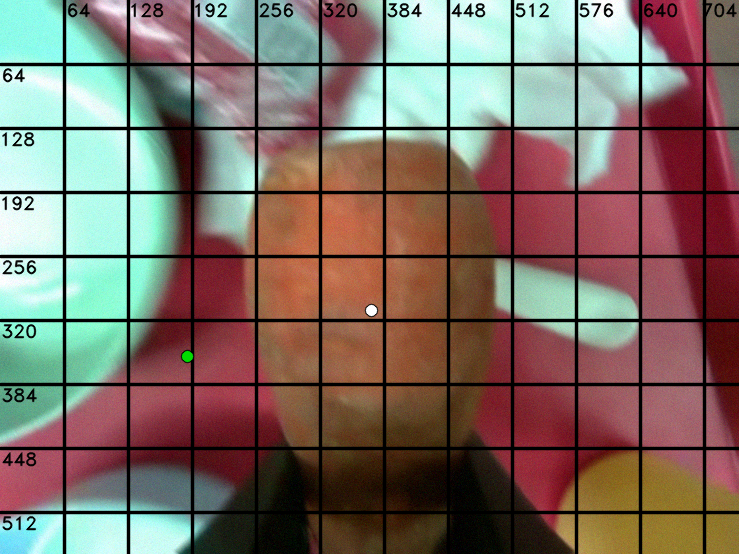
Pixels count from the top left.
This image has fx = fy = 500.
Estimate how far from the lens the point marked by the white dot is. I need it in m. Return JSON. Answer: {"answer_m": 0.062}
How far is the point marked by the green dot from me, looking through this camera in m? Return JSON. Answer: {"answer_m": 0.170}
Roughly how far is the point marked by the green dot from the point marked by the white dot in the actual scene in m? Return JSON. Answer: {"answer_m": 0.126}
